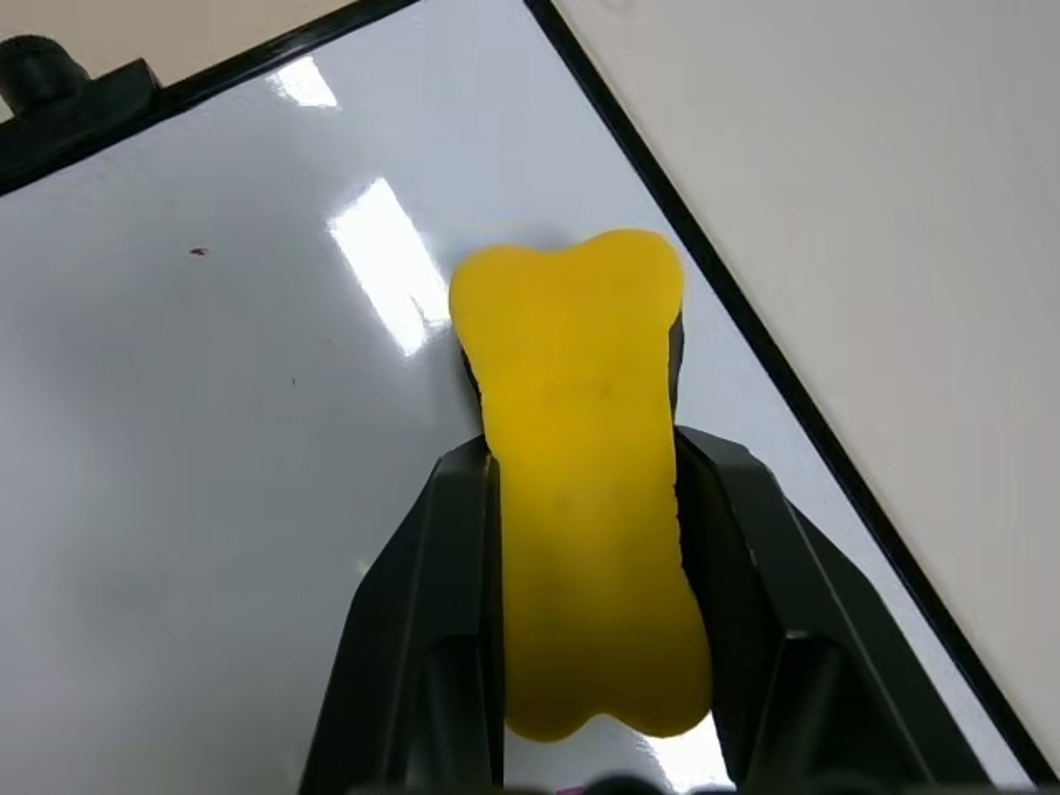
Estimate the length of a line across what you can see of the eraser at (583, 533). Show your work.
Real size ~ 6.4 cm
Opposite edges: (564, 248), (596, 716)
Size in the image = sqrt((596 - 564)**2 + (716 - 248)**2) = 469 px
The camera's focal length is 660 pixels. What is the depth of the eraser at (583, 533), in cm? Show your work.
Depth = focal length * real size / size in the image = 660 * 6.4 / 469 = 9.0 cm
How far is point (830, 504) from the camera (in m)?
0.11
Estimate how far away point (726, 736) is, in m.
0.07
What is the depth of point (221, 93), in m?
0.12
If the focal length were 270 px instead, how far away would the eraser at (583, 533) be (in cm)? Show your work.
Depth = focal length * real size / size in the image = 270 * 6.4 / 469 = 3.7 cm
